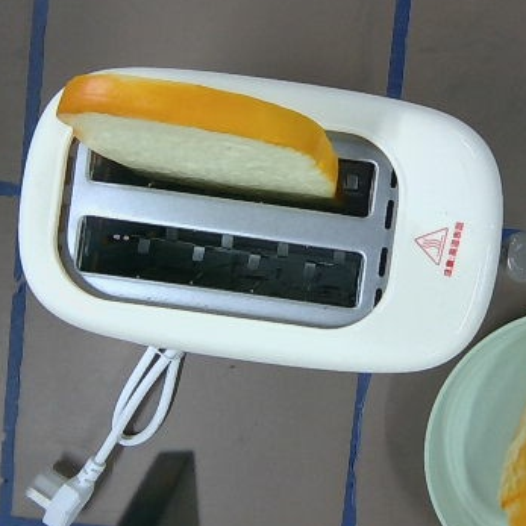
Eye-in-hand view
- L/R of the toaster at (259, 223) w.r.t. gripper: left
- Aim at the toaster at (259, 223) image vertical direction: up
